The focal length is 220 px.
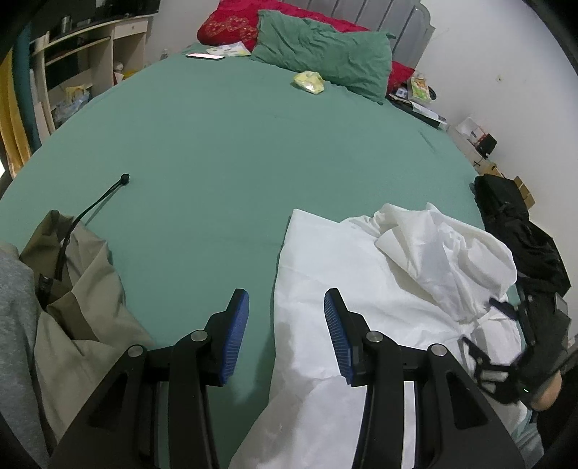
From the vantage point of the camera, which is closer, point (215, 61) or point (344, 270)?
point (344, 270)

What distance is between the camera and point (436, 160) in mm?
577

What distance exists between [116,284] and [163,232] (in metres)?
0.07

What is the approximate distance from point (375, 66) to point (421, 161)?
1.696 ft

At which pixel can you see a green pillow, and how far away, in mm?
(325, 50), 670 mm

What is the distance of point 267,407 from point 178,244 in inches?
6.64

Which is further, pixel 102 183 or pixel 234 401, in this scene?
pixel 102 183

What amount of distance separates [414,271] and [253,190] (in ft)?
0.70

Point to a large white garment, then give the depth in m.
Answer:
[361,295], 0.219 m

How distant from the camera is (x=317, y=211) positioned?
0.909 ft

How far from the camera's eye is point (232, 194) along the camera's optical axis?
0.26 m

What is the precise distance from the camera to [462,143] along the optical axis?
4.738 feet

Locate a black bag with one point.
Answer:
(516, 231)

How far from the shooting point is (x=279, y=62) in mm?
730

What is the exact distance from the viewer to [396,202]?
345 millimetres

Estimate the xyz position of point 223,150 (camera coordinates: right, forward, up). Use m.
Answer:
(-0.093, 0.302, 0.125)

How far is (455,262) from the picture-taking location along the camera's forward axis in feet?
0.70

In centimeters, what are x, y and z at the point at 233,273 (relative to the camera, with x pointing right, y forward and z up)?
(-4.9, 20.0, -3.5)

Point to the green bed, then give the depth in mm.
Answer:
(224, 144), 314 mm

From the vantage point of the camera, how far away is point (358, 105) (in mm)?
652

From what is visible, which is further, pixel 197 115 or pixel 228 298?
pixel 197 115

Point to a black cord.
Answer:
[101,198]
